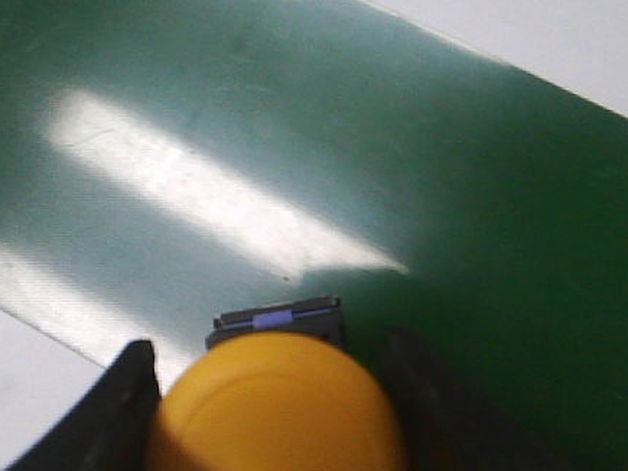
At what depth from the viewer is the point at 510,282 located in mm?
215

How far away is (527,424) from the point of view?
212 mm

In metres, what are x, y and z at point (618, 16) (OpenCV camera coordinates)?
(0.121, -0.087, 0.287)

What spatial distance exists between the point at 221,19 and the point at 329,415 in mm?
165

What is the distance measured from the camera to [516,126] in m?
0.217

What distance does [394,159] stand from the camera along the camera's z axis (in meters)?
0.220

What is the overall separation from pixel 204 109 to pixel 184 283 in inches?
2.23

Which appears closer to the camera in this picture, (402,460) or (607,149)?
(402,460)

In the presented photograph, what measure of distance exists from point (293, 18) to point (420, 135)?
5.6 centimetres

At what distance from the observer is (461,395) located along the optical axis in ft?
0.308

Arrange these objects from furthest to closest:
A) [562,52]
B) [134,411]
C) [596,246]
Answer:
[562,52] → [596,246] → [134,411]

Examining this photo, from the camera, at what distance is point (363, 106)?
22.2 cm

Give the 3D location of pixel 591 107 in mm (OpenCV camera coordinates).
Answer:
(82, -38, 215)

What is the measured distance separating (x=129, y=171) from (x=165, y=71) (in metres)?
0.035

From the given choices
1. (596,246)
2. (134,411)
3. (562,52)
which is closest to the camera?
(134,411)

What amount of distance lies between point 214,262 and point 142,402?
0.130 metres

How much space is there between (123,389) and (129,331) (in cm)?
13.4

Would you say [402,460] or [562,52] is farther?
[562,52]

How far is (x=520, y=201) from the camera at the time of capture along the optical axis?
0.216 metres

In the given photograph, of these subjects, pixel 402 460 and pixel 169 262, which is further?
pixel 169 262

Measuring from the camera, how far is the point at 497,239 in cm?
21.6

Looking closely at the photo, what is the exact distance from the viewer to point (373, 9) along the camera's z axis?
0.733ft

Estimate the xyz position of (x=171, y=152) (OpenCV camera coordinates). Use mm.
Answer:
(-46, -27, 227)
